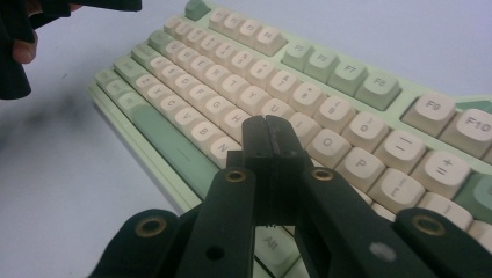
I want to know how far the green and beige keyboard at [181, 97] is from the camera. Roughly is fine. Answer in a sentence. I'd estimate 7 inches.
